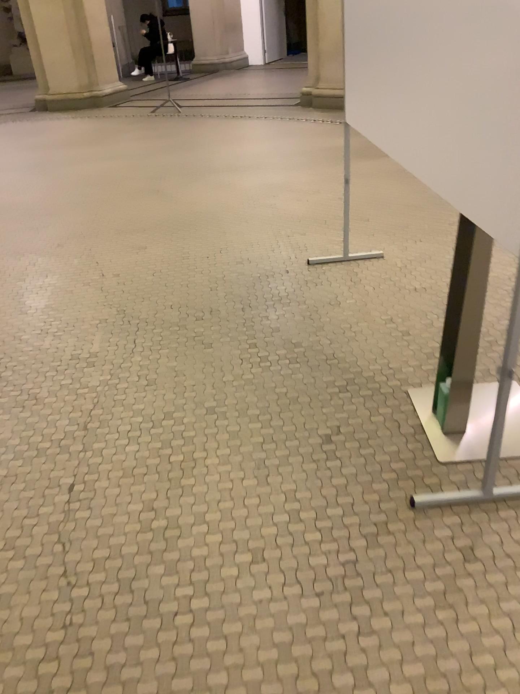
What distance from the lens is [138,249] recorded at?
362 centimetres

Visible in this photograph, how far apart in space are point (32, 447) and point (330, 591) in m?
1.17

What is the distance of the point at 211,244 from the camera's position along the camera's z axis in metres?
3.61

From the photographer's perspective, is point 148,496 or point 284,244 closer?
point 148,496

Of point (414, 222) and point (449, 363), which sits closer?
point (449, 363)

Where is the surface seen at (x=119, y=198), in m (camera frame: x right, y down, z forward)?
(-1.12, -1.13, 4.60)

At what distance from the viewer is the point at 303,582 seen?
1.48 m

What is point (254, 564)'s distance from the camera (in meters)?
1.54

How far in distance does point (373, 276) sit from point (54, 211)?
8.79 feet

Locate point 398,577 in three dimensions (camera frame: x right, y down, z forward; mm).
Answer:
(357, 610, 1474)

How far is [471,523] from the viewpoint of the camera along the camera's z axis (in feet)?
5.29

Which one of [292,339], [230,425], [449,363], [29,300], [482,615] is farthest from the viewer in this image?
[29,300]

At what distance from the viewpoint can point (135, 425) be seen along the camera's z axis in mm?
2092

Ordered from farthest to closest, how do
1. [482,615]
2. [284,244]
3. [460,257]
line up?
[284,244], [460,257], [482,615]

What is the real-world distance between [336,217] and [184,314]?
160 cm

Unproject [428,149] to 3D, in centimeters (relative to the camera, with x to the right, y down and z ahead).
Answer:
(53, -59, 178)

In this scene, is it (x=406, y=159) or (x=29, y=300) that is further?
(x=29, y=300)

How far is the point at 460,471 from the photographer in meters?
1.78

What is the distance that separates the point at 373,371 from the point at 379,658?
115 centimetres

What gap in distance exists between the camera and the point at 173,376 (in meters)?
2.35

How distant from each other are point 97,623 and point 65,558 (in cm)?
25

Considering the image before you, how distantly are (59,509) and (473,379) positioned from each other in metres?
1.53

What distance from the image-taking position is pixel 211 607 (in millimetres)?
1438
